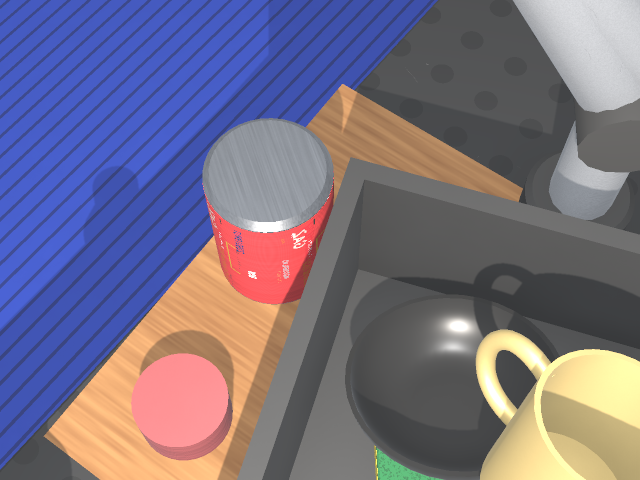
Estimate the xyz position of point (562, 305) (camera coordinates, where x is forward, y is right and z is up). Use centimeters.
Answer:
(59.8, 14.6, -4.0)

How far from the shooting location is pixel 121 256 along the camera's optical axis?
55.35 inches

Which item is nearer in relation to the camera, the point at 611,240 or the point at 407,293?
the point at 611,240

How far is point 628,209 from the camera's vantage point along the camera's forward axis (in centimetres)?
62.6

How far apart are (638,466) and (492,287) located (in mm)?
153

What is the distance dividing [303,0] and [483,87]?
37.47 inches

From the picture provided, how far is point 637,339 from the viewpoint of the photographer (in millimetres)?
607

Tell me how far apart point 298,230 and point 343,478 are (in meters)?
0.15

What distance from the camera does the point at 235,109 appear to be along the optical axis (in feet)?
4.97

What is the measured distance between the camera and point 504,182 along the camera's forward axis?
675 millimetres

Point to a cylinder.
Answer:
(182,406)

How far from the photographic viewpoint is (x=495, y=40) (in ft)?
2.39

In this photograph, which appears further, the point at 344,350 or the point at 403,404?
the point at 344,350

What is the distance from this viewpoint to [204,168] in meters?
0.56

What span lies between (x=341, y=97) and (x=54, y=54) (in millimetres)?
979

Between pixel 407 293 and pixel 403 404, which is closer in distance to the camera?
pixel 403 404

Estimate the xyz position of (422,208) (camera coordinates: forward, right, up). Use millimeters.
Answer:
(547, 57, 17)

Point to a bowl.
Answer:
(436, 382)

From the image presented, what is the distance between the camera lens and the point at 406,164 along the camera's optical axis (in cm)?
68.2
